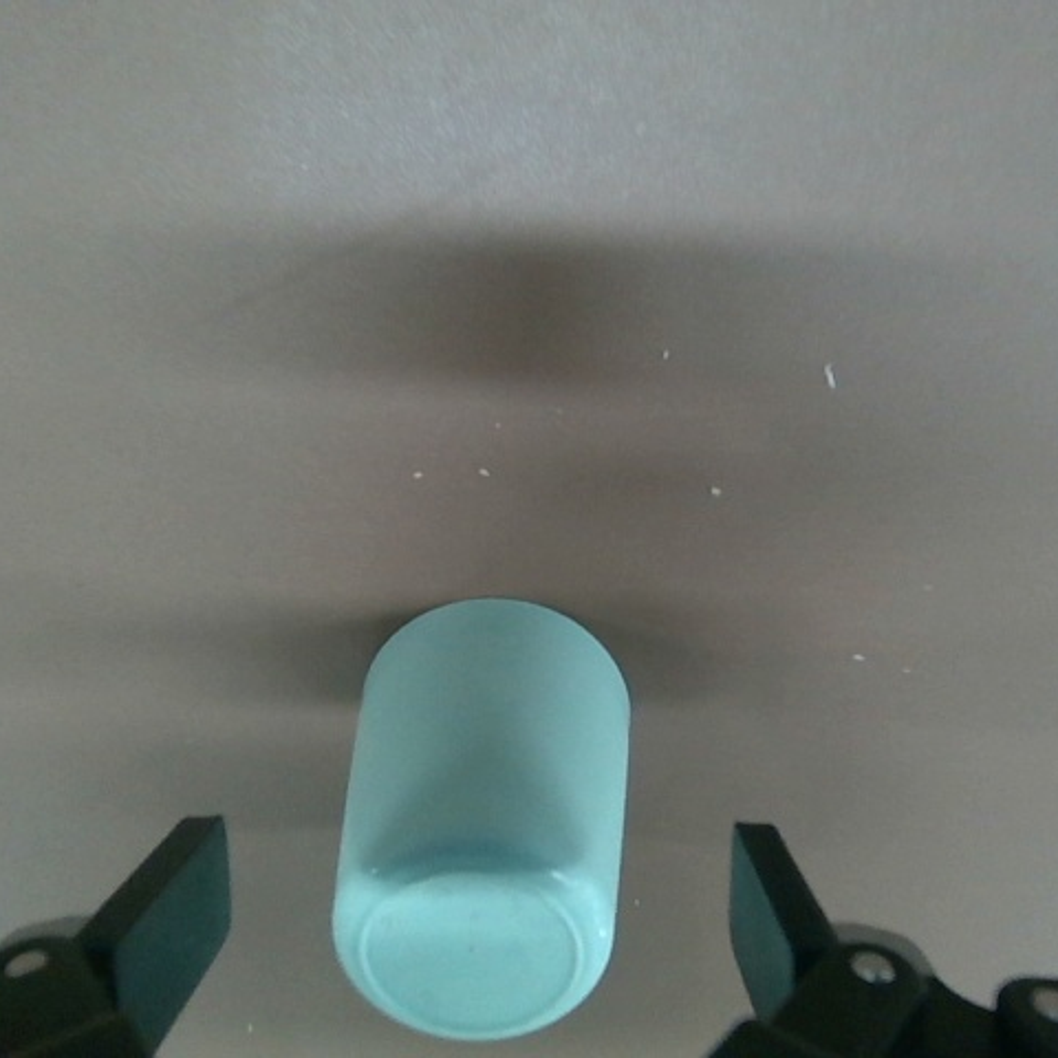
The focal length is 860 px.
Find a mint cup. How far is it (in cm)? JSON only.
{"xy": [488, 776], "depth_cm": 17.4}
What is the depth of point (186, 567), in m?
0.23
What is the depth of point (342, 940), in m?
0.17
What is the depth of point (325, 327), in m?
0.20
